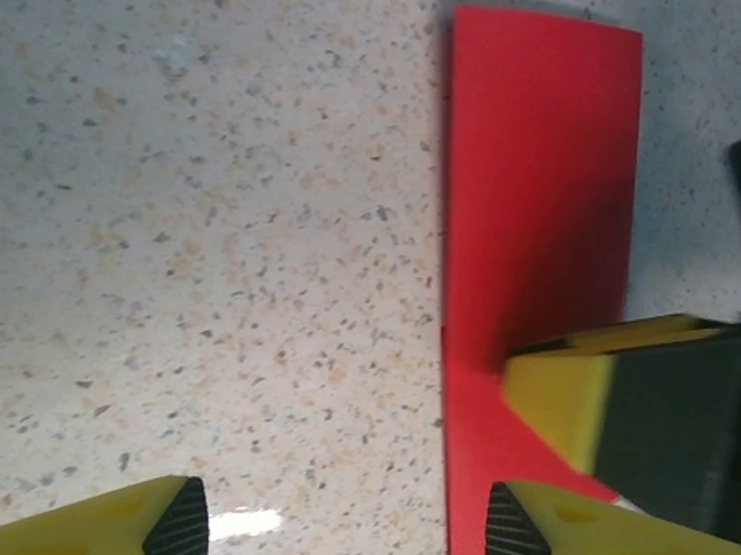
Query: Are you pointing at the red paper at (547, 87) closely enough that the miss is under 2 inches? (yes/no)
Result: No.
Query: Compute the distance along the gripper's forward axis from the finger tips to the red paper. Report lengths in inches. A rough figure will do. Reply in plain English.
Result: The red paper is 6 inches ahead.
